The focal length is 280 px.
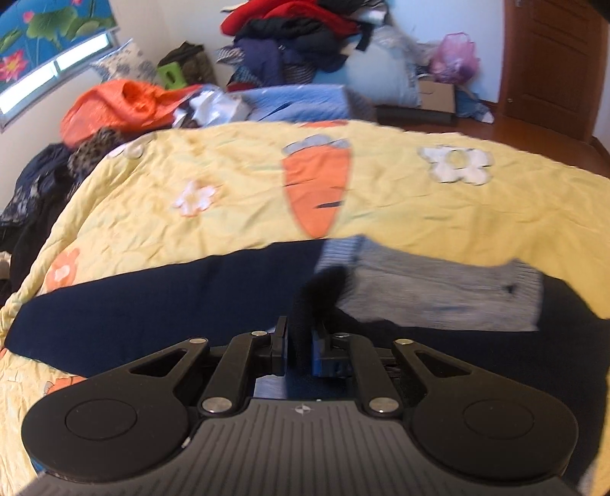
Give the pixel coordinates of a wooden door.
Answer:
(552,64)

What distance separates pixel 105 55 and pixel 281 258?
2311mm

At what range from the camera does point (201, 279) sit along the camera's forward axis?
0.880ft

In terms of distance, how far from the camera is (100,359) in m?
0.228

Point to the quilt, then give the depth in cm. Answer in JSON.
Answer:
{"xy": [419, 213], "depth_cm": 27.5}

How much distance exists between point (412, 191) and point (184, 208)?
0.278 m

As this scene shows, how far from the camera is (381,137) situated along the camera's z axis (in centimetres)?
37.7

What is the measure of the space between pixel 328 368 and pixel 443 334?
5.71 inches

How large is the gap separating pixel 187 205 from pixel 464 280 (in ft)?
1.071

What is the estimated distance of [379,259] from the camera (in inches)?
9.90

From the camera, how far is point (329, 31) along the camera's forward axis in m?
1.043

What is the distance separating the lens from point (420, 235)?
0.852ft

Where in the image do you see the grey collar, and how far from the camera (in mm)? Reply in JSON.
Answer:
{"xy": [438, 290], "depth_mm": 222}

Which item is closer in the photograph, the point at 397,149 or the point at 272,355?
the point at 272,355

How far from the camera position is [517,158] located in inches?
12.09

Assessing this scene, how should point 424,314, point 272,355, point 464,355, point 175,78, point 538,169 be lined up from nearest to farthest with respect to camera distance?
point 272,355 < point 464,355 < point 424,314 < point 538,169 < point 175,78

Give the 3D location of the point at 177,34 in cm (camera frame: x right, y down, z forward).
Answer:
(-109.9, -196.1, 177.7)

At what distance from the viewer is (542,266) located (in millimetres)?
207

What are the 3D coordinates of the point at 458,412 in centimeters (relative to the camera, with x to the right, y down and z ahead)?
(3.5, 3.5, 4.8)

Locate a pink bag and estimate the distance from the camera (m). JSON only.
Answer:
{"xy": [453, 57], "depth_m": 1.150}
